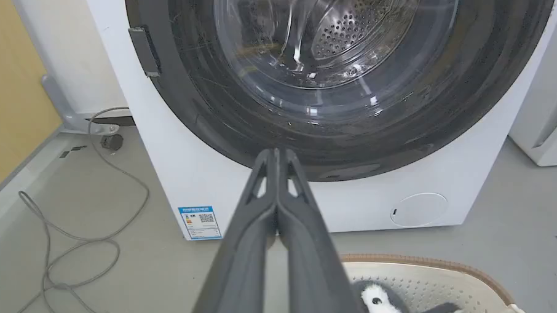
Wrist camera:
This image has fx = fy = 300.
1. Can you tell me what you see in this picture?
My gripper is in front of a white front-loading washing machine with a dark round door, with a basket holding a black-and-white item below it and a grey cable on the floor to the left.
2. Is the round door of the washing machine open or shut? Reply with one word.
Shut
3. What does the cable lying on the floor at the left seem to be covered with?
It seems to be covered with grey plastic or rubber.
4. Is the spot at (21, 230) farther from the camera than the door at pixel (181, 74), or is it the other way around?
The spot at (21, 230)
5. If I'm looking through this camera, how far away is the spot at (196, 232)?
65.3 cm
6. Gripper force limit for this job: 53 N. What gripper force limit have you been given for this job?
My gripper force limit for this job is 53 N.
